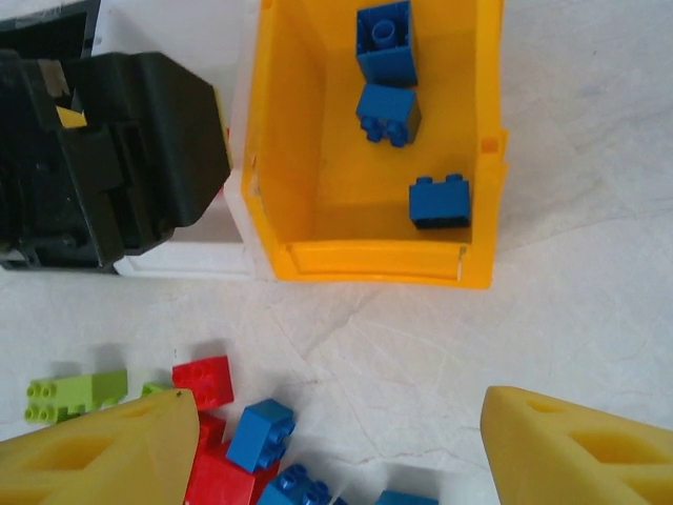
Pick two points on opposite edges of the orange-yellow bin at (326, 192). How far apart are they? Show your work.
Physical size ≈ 12.2 cm
Edges: (246, 144), (505, 144)
Size in the image = 505 - 246 = 259 px
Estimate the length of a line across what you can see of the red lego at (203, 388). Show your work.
Physical size ≈ 3.0 cm
Edges: (198, 361), (208, 409)
Size in the image = √((208 - 198)² + (409 - 361)²) = 49 px
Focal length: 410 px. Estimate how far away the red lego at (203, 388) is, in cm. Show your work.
Distance from the camera = focal length × physical size / size in the image = 410 × 3.0 / 49 = 25.1 cm
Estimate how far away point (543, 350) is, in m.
0.222
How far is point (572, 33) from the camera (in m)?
0.242
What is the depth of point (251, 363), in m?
0.277
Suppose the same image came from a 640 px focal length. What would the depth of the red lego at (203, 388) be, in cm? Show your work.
Distance from the camera = focal length × physical size / size in the image = 640 × 3.0 / 49 = 39.2 cm
